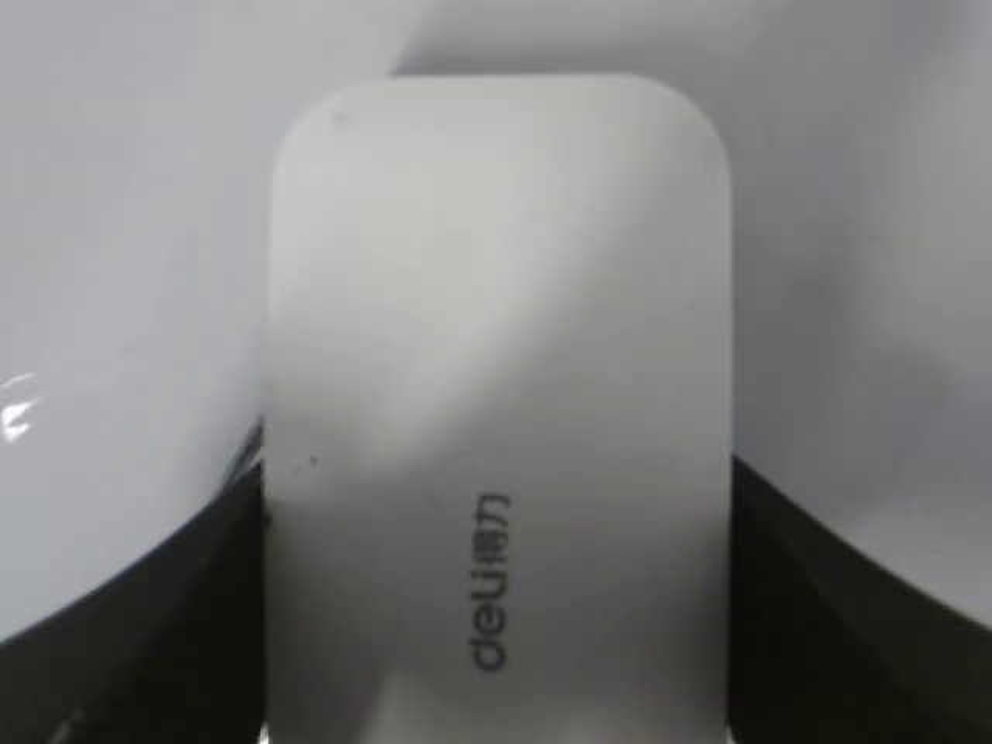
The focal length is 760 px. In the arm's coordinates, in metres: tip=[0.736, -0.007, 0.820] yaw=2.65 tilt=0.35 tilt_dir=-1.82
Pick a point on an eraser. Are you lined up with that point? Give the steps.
Eraser: at (496, 389)
Where the gripper would land: (492, 503)
Offset right in the image: about 0.002 m
Offset up in the image: about 0.022 m
Image right, in the arm's axes = (cos(yaw), sin(yaw)) = (cos(2.65), sin(2.65)) = (-0.882, 0.472)
Image up, in the arm's axes = (-sin(yaw), cos(yaw)) = (-0.472, -0.882)
Move = offset right * image right + offset up * image up = 0.002 * (-0.882, 0.472) + 0.022 * (-0.472, -0.882) = (-0.012, -0.018) m
Target = tip + move = (0.736, -0.007) + (-0.012, -0.018) = (0.724, -0.025) m
Length of the move = sqrt((-0.012)^2 + (-0.018)^2) = 0.022 m
Lined up (within 0.02 m)? 0.022 >= 0.02, so no
